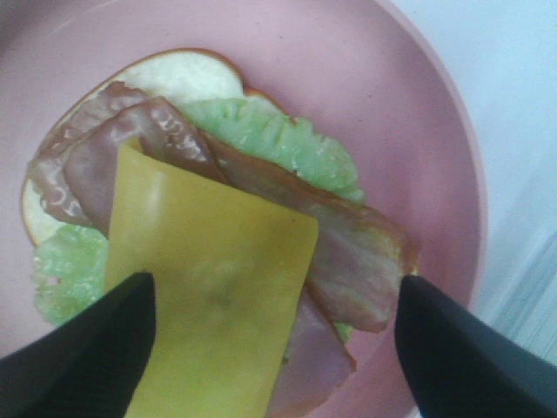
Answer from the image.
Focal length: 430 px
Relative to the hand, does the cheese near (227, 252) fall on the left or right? Left.
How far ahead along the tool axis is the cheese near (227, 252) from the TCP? 1.3cm.
